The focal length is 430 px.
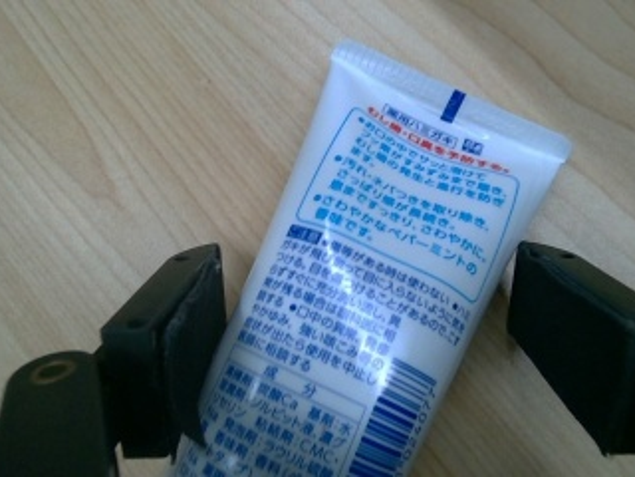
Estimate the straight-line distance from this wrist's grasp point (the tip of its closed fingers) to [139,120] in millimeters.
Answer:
71

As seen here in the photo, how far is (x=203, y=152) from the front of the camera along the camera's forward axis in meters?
0.11

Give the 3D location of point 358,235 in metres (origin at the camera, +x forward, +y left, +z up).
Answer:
(0.091, -0.009, 0.001)

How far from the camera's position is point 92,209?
112 mm

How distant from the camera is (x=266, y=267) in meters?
0.09

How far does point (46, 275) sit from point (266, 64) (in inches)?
3.07

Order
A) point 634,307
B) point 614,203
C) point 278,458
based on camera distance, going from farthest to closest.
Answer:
point 614,203 > point 278,458 > point 634,307

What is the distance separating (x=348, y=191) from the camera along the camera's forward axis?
9.4cm

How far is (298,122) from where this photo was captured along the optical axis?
0.368 ft

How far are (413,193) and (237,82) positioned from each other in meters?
0.06

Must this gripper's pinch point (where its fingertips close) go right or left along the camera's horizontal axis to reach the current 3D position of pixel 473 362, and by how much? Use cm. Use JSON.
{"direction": "right", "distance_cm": 2.5}

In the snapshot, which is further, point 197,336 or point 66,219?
point 66,219

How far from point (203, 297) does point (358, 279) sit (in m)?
0.03

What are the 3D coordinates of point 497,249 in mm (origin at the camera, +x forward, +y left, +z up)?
(88, -37, -2)

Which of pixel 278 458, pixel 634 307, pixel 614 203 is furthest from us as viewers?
pixel 614 203

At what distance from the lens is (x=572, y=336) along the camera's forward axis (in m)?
0.07

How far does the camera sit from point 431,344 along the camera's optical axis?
88 millimetres

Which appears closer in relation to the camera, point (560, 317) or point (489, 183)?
point (560, 317)

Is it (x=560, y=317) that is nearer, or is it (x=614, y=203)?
(x=560, y=317)

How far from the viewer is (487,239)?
9.1cm

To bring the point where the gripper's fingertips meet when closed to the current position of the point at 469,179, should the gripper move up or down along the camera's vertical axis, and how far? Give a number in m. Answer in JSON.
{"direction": "up", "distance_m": 0.022}

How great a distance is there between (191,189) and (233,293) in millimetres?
29

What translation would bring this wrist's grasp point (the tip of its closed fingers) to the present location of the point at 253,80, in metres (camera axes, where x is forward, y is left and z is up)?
(0.003, 0.029, 0.050)

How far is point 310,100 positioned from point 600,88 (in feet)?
0.25

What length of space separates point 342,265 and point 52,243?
0.08 metres

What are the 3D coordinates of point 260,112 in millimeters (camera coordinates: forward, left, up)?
(113, 15, 33)

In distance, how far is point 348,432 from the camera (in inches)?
3.29
